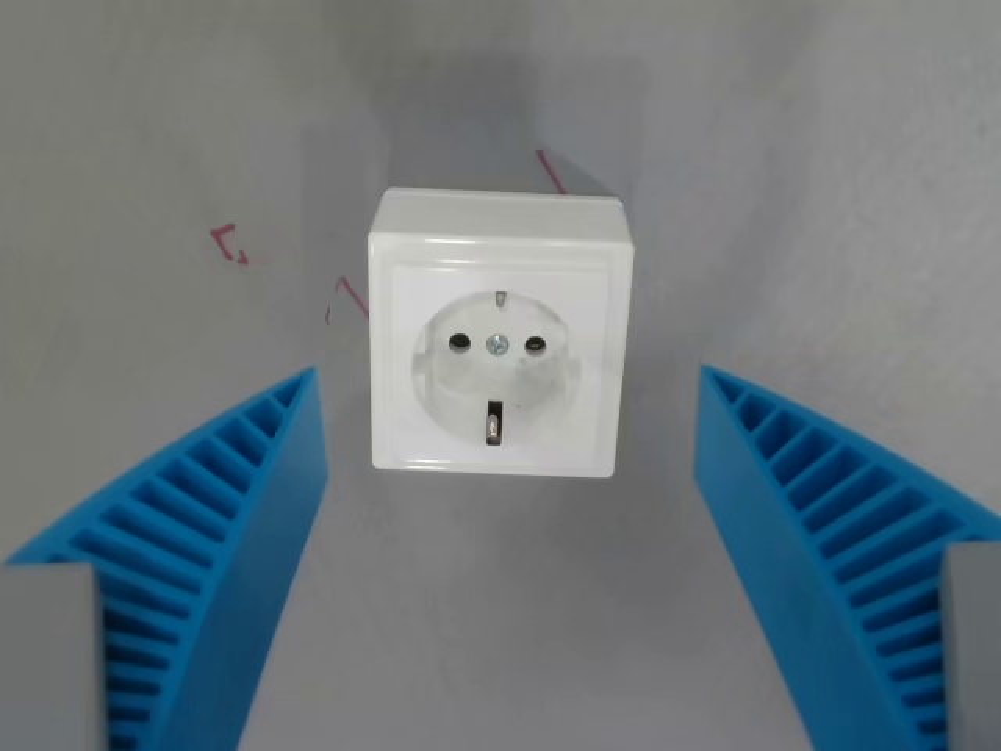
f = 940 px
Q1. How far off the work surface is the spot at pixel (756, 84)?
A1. 0.000 m

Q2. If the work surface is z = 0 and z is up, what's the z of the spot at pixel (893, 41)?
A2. 0.000 m

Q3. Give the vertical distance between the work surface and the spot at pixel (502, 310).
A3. 0.036 m

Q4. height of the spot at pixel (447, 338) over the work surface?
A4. 0.034 m

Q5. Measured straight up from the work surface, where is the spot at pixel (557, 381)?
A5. 0.039 m

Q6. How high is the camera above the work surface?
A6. 0.251 m

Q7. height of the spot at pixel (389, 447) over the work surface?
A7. 0.048 m

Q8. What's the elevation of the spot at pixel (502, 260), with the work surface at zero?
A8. 0.049 m

